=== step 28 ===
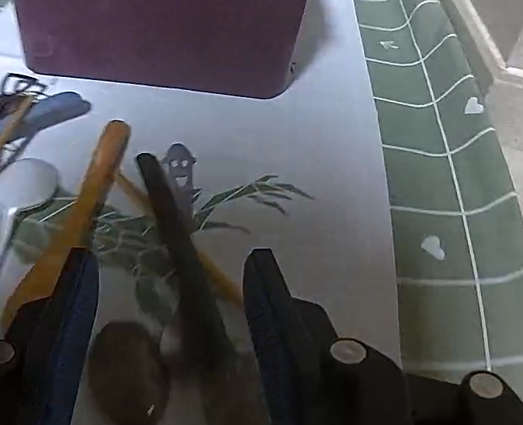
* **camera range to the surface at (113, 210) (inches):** 9.4
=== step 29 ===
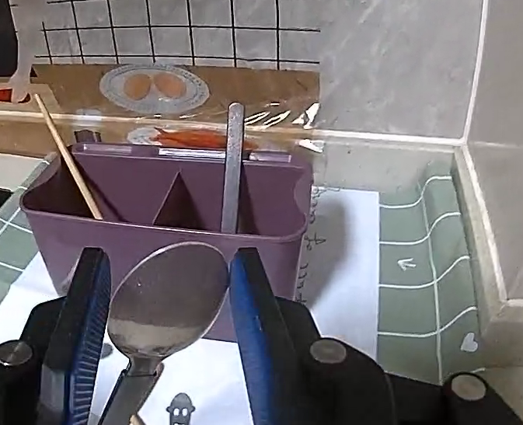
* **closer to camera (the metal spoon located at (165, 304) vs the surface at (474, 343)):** metal spoon located at (165, 304)
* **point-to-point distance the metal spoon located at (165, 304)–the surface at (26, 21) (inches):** 17.1
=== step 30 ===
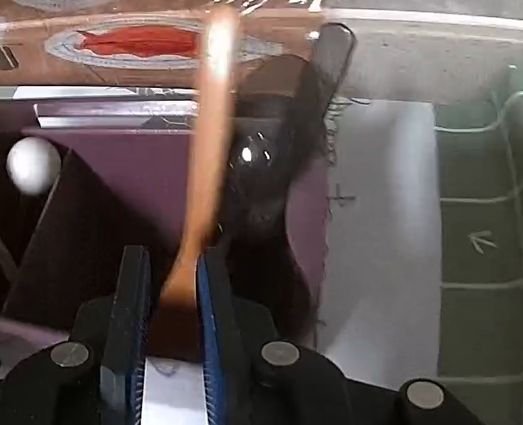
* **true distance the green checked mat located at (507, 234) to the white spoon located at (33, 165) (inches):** 9.0
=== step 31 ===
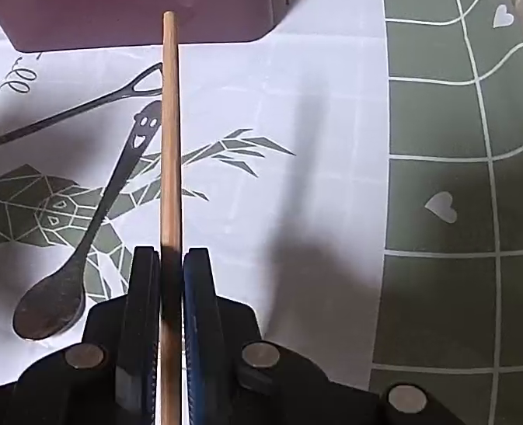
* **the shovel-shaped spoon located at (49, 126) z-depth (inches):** 9.7
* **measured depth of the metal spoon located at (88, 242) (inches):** 8.2
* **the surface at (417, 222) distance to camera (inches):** 7.8
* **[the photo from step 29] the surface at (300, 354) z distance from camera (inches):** 3.4
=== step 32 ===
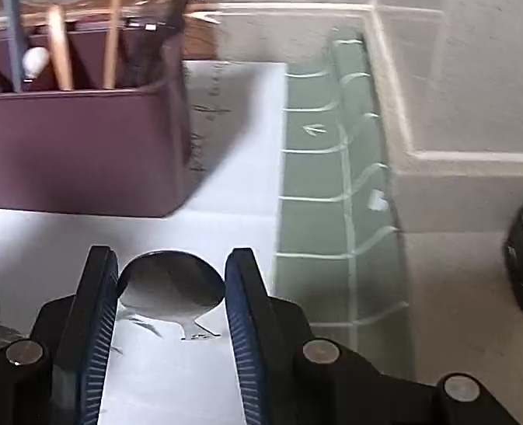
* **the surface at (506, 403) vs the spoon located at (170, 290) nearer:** spoon located at (170, 290)
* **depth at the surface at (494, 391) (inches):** 9.5
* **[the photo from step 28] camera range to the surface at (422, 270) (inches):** 9.8
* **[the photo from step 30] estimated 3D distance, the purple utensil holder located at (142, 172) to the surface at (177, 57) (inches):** 5.6
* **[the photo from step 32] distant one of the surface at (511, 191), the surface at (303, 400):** surface at (511, 191)
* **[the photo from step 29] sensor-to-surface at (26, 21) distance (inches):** 16.9
